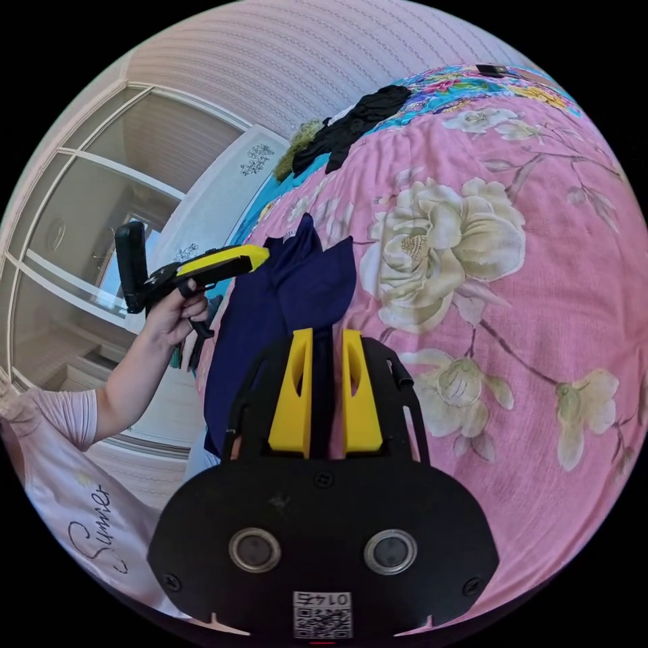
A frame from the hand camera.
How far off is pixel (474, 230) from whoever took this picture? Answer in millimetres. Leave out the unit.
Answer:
126
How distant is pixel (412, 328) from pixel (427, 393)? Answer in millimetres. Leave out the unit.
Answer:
56
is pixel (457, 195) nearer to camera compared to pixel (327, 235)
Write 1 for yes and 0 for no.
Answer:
1
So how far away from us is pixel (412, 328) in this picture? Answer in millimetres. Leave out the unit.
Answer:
153
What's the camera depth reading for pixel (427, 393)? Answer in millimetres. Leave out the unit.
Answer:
123
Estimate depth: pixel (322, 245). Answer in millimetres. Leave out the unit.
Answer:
318
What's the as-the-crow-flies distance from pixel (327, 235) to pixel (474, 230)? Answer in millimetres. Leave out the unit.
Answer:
245
